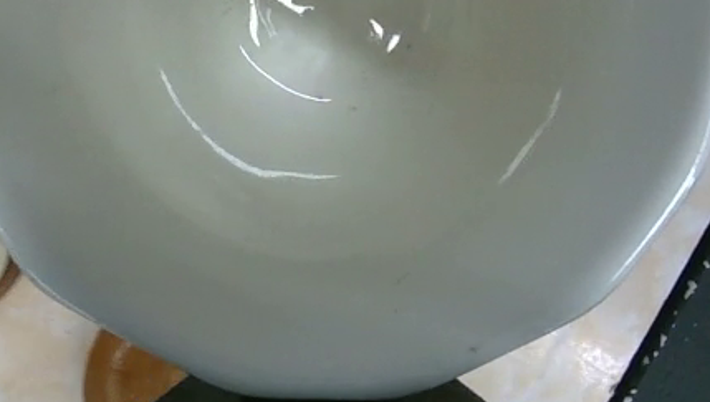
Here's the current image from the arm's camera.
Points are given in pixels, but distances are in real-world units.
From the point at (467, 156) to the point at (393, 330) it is 2.4 cm.
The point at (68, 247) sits 7.8 cm from the camera.
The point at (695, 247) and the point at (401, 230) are 25.0 cm apart.
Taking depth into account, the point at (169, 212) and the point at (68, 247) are 1.3 cm apart.
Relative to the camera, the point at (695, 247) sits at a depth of 29.9 cm.
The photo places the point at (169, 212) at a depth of 8.5 cm.
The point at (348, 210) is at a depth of 9.1 cm.
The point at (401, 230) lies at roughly 8.9 cm from the camera.
